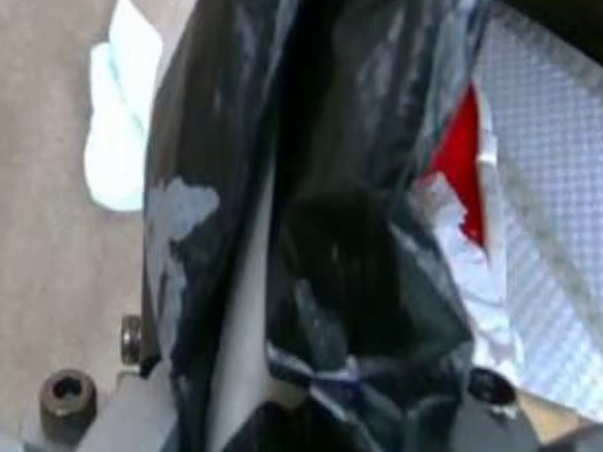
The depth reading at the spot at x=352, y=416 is 3.0 in.
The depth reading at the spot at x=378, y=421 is 3.1 in.
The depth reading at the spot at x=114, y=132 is 18.4 in.
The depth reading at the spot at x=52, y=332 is 16.9 in.
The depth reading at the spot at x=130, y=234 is 19.3 in.
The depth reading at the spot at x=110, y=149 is 18.3 in.
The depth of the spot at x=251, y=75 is 3.0 in.
